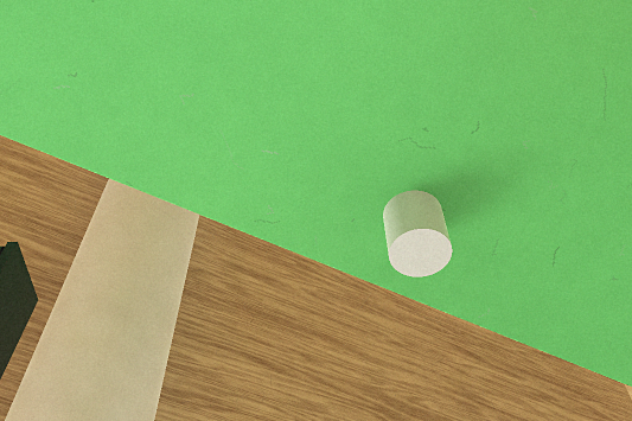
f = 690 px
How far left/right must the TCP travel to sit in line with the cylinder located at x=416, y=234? Laterally, the cylinder located at x=416, y=234 lies away from the gripper tips by 29 millimeters right.
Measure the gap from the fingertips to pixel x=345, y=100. The distance from the fingertips to pixel x=345, y=100 is 138 millimeters.
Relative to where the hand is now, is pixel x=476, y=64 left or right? To bring the tool in line with pixel x=476, y=64, nudge it right.
